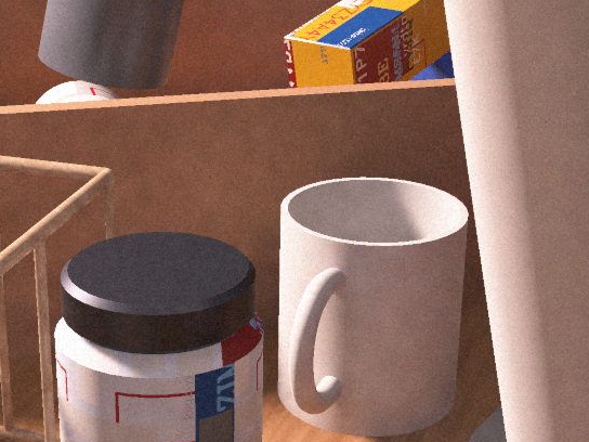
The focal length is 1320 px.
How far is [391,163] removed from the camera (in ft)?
2.101

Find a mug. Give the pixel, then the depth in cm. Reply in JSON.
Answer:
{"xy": [370, 304], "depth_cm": 53.9}

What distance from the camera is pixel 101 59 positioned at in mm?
807

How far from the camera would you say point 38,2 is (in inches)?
37.48

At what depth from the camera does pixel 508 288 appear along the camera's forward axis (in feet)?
0.882

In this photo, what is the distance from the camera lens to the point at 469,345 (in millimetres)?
644

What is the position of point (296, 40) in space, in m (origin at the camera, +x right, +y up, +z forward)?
(0.001, 0.098, 0.716)

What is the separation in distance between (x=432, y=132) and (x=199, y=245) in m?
0.267

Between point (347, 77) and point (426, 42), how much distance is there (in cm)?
7.4

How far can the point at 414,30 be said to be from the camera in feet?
2.440

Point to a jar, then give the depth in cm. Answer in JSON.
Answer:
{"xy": [159, 361], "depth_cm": 36.2}

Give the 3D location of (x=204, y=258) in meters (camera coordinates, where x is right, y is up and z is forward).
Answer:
(-0.027, -0.011, 0.387)

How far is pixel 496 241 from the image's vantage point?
26.4 cm

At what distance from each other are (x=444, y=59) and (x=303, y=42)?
0.839ft

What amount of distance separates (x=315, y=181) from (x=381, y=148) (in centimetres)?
3.6

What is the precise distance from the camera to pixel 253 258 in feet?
2.095
